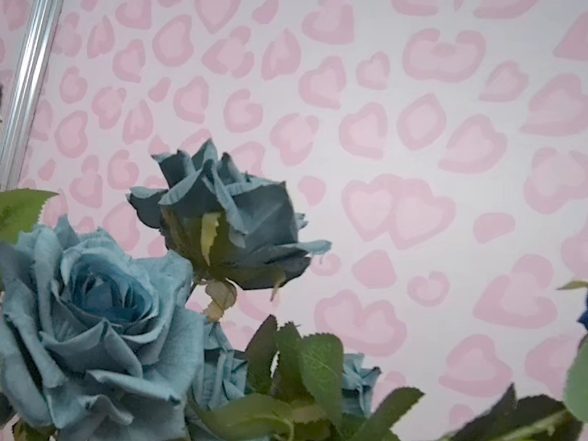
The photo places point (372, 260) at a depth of 24.2in.
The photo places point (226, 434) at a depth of 8.0in.
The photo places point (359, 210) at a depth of 24.8in.
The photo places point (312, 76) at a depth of 26.8in.
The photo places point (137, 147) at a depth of 28.3in.
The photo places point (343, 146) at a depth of 25.7in.
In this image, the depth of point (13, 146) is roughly 29.2in.
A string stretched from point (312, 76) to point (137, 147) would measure 10.3in.
